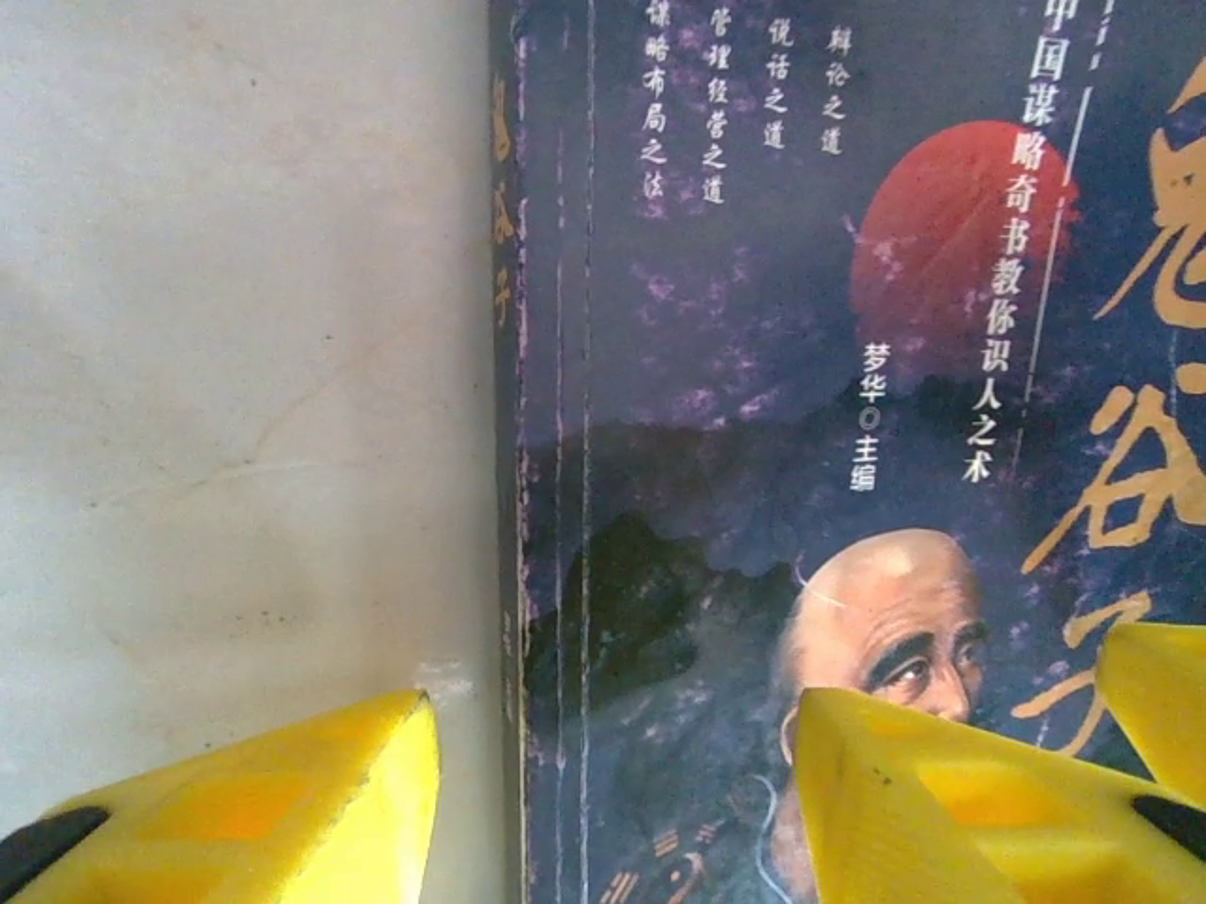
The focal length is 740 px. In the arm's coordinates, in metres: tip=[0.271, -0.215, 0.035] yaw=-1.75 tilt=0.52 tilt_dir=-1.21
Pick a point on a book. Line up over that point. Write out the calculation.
Book: pixel (848, 283)
Where the gripper would land: (601, 709)
Error right in the picture ≈ 0.035 m
Error up in the picture ≈ 0.055 m
Picture right, in the arm's axes = (cos(yaw), sin(yaw)) = (cos(-1.75), sin(-1.75)) = (-0.178, -0.984)
Picture up, in the arm's axes = (-sin(yaw), cos(yaw)) = (0.984, -0.178)
Move = error right * picture right + error up * picture up = 0.035 * (-0.178, -0.984) + 0.055 * (0.984, -0.178) = (0.048, -0.044) m
New position = tip + move = (0.271, -0.215) + (0.048, -0.044) = (0.319, -0.259) m
Length of the move = sqrt(0.048^2 + (-0.044)^2) = 0.065 m
Lined up before the move (within 0.02 m)? 0.065 >= 0.02, so no
